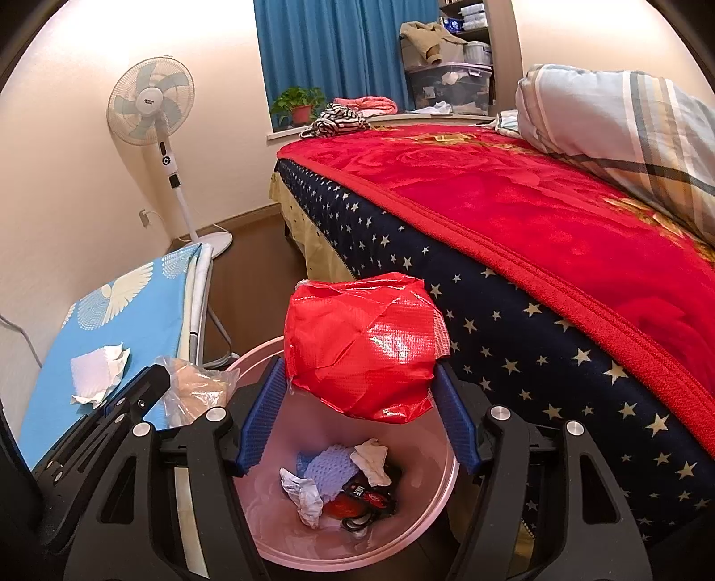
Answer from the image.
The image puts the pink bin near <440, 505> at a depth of 150 millimetres.
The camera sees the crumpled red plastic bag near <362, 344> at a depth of 107 millimetres.
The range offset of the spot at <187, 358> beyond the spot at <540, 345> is 149 millimetres.
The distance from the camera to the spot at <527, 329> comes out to 130 millimetres.
